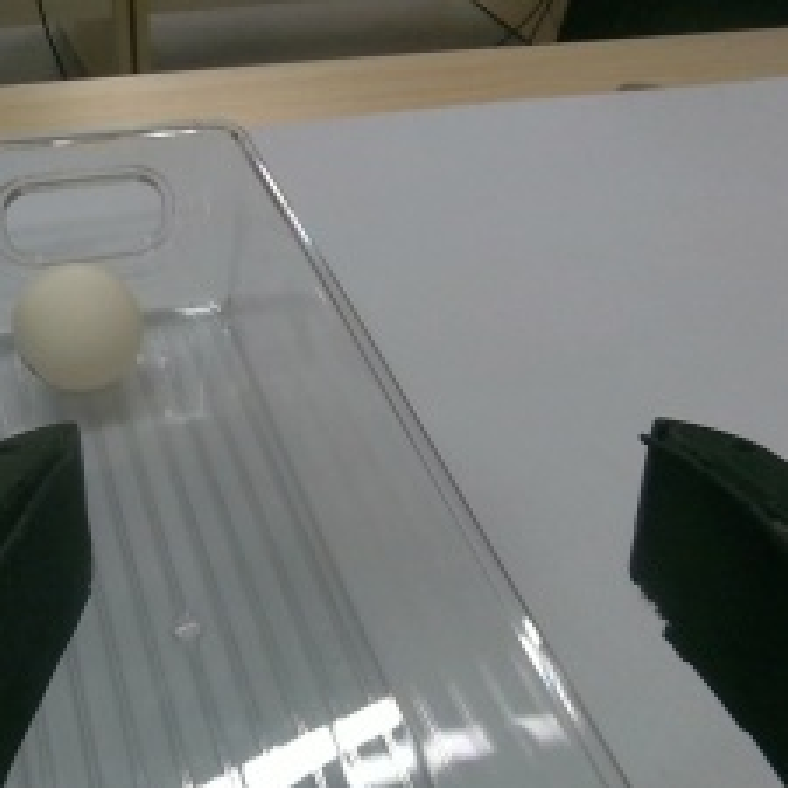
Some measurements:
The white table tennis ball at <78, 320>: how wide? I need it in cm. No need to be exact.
About 4 cm across.
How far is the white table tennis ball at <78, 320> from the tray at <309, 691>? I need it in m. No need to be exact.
~0.13 m
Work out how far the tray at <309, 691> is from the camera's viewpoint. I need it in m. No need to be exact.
About 0.20 m.
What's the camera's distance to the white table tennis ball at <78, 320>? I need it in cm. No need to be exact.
The depth is 23 cm.
